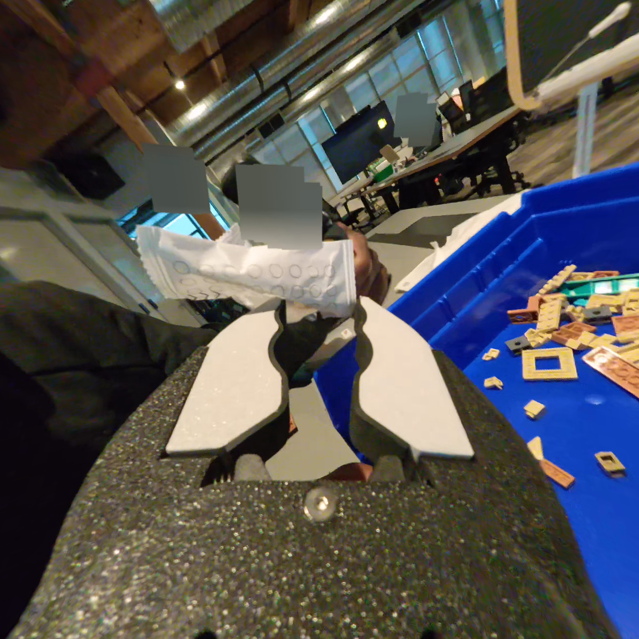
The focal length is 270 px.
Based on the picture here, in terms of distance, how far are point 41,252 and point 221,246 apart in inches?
137.03

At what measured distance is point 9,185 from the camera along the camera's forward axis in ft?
8.287

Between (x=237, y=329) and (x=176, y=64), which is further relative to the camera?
(x=176, y=64)

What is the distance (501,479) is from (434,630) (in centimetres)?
3.2

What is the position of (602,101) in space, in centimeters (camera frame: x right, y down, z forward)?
(342.4, -264.3, 324.3)

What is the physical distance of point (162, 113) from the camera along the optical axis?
4.321 meters

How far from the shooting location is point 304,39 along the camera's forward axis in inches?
154.62

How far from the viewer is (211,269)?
11.4cm

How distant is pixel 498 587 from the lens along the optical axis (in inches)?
1.60

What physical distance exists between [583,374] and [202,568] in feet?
0.879

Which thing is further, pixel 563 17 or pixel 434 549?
pixel 563 17

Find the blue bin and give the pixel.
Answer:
[484,276]

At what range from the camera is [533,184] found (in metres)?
2.487

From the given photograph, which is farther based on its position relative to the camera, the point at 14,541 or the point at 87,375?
the point at 87,375

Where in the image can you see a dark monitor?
[359, 141]

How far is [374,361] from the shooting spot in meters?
0.088

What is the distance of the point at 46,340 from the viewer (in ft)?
0.924

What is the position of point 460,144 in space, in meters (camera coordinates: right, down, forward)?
(1.161, -1.434, 2.203)

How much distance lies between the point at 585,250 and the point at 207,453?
34.8 centimetres
